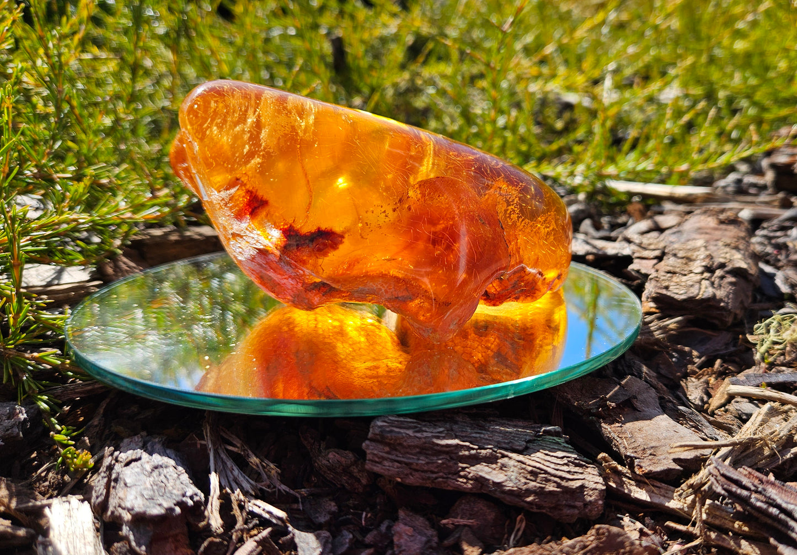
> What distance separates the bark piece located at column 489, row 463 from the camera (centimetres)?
around 21.7 cm
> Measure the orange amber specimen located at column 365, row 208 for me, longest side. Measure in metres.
around 0.102 m
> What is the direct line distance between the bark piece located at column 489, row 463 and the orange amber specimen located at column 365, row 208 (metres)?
around 0.068 m
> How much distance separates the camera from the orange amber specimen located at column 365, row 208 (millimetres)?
around 234 mm
